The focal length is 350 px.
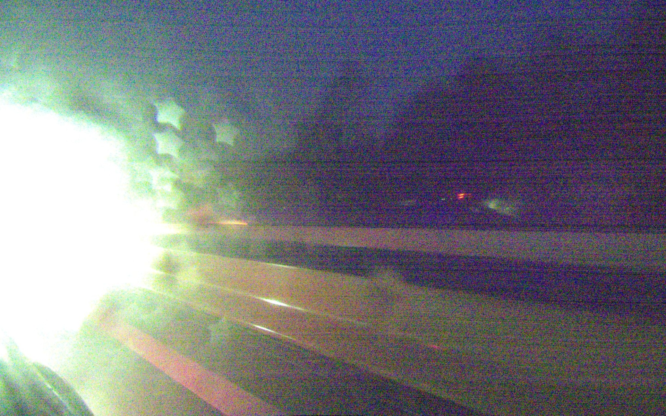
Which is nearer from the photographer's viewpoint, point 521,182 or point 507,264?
point 507,264

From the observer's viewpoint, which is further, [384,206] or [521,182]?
[384,206]

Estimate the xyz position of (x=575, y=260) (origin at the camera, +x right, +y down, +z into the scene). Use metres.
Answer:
(2.70, 0.57, 3.77)

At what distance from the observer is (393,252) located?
525 cm

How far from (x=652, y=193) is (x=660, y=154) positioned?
8.36 ft

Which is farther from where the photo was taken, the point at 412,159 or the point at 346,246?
the point at 412,159

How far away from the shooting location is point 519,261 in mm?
4116

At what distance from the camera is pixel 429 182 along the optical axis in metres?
36.5

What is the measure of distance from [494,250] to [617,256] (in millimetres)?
1175

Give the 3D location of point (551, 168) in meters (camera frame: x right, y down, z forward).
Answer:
(16.66, -2.78, 25.79)

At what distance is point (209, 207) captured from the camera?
67.4 meters

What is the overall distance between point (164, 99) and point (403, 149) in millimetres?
38817

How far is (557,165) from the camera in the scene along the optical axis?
25.6m

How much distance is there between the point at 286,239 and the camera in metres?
6.88

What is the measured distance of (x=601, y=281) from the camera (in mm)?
3604

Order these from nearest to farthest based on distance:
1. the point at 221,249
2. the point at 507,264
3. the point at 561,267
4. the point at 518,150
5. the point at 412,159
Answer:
the point at 561,267 → the point at 507,264 → the point at 221,249 → the point at 518,150 → the point at 412,159

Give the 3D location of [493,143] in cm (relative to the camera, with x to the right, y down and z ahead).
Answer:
(1444, -536, 3025)

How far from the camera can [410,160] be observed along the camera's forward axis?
3892 cm

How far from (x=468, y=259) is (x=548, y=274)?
0.90 m

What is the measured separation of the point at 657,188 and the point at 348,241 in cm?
2851

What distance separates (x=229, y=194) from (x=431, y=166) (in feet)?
119

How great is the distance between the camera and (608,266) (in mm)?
3582

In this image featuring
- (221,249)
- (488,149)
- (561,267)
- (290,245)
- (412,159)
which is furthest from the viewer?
(412,159)
